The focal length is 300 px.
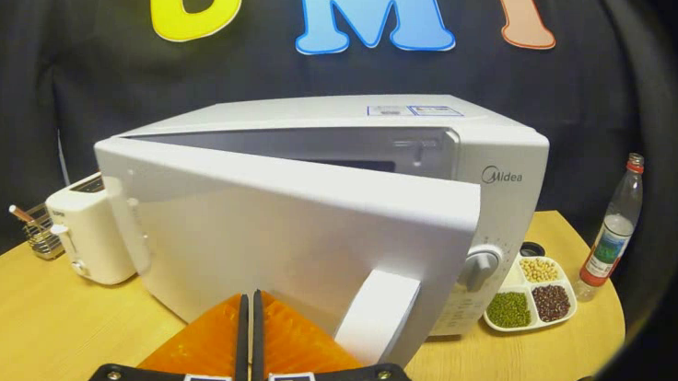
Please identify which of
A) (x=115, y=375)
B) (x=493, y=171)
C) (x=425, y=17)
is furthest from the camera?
(x=425, y=17)

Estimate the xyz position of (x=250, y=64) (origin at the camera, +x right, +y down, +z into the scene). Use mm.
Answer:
(-177, -312, 577)

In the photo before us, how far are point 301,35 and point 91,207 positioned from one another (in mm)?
535

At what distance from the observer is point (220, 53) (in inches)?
22.41

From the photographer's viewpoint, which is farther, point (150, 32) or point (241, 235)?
point (150, 32)

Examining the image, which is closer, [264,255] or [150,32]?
[264,255]

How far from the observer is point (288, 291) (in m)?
0.147

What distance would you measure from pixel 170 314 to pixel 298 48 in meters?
0.590

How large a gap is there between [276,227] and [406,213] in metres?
0.060

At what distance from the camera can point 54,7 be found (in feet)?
1.524

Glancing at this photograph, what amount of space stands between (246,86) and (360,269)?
59.5cm

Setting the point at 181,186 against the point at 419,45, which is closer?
the point at 181,186

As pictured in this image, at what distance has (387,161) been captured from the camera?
18.7 centimetres

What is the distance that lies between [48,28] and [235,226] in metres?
1.122

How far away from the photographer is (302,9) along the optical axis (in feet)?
1.718

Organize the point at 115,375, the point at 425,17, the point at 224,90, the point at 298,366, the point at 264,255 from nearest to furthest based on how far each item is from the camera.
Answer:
1. the point at 115,375
2. the point at 298,366
3. the point at 264,255
4. the point at 425,17
5. the point at 224,90

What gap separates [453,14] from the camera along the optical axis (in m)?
0.495

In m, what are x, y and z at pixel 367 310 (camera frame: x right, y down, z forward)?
(0.013, 0.051, 0.105)

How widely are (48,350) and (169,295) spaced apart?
0.217 meters

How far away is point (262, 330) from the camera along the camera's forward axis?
0.347 feet

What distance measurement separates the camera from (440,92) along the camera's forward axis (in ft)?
1.837

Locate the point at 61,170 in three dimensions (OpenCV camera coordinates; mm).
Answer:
(-910, -67, 690)

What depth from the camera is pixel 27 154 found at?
0.545m
